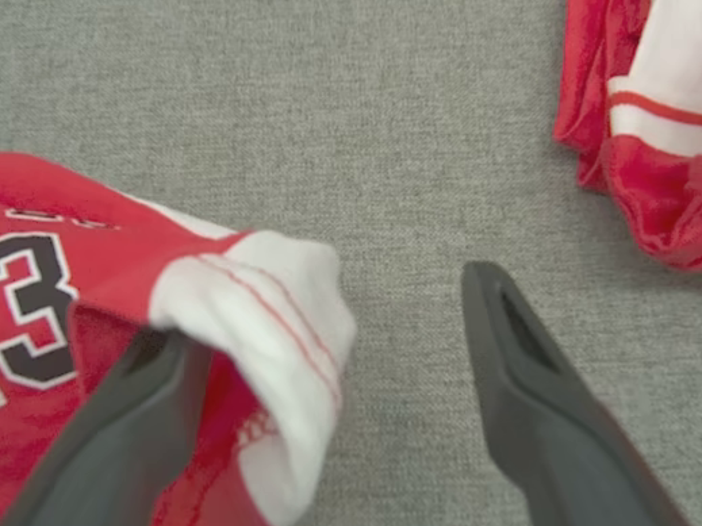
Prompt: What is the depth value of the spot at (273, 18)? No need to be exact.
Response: 20 centimeters

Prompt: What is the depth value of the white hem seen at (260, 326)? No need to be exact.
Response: 9 centimeters

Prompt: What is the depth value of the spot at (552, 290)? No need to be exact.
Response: 17 centimeters

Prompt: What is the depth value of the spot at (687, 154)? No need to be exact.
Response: 15 centimeters

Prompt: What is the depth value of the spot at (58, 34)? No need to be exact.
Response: 20 centimeters

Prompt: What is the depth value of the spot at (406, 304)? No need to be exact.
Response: 16 centimeters

